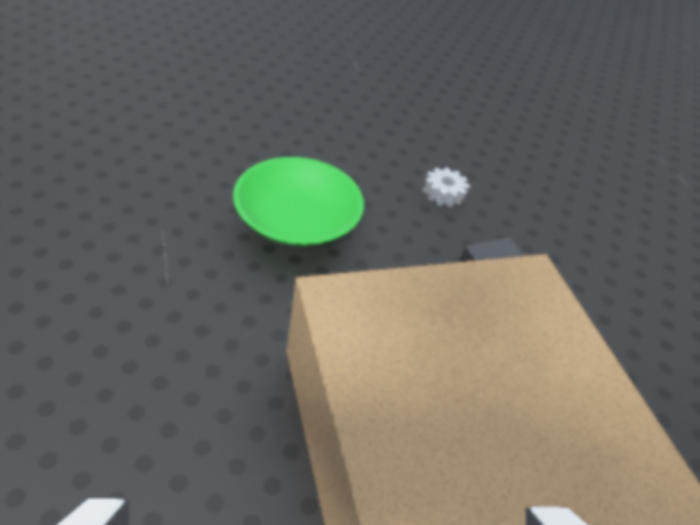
Prompt: How far is the bowl located at 298,201 from where the picture was taken, in meters?
Response: 0.459 m

Prompt: I'm trying to figure out how much farther back the gear located at 445,188 is than the box located at 482,441. Any idea, in meters?
Response: 0.232 m

Prompt: What depth would a depth sensor at the camera report for the spot at pixel 577,173, in meters?
Response: 0.557 m

Prompt: between the spot at pixel 614,206 and the spot at pixel 212,524 which is further from camera
Response: the spot at pixel 614,206

Prompt: What is the direct line distance between the bowl located at 298,201 and the box located at 482,441, in meters?
Response: 0.266 m

Prompt: Give me the depth of the spot at pixel 298,178. (Unit: meters)
Response: 0.468 m

Prompt: How distant is the spot at pixel 614,206 from the gear located at 445,188, in meters?
Response: 0.169 m

